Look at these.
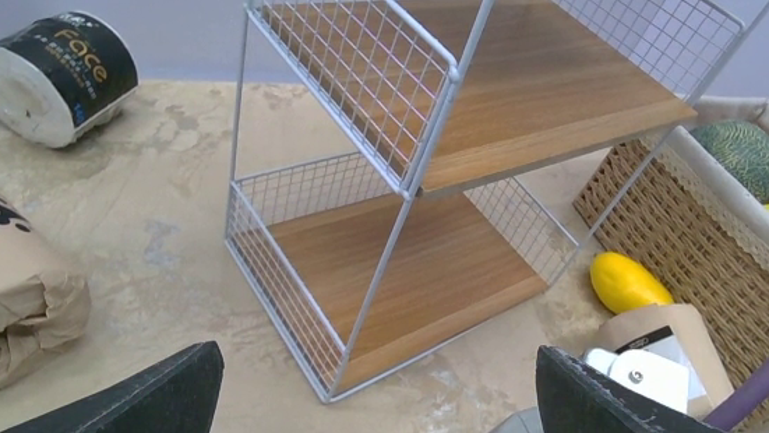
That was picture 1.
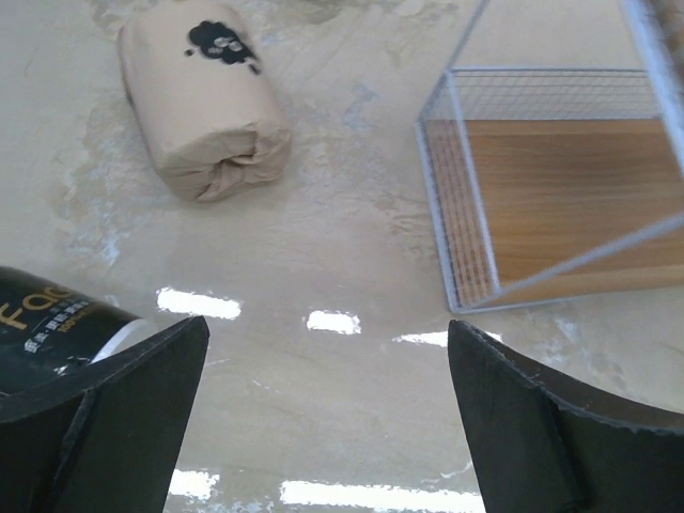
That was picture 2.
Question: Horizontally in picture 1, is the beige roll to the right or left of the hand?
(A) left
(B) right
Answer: (A) left

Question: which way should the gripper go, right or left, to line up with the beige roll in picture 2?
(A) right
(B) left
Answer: (B) left

